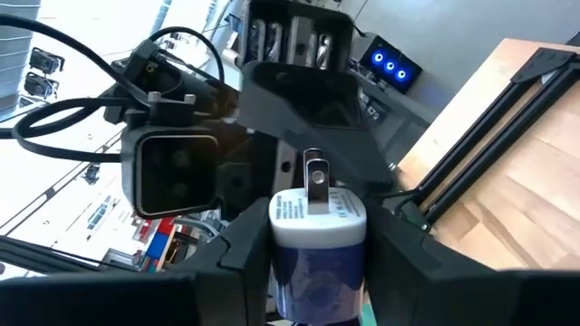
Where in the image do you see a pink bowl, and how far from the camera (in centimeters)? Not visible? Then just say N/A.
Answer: N/A
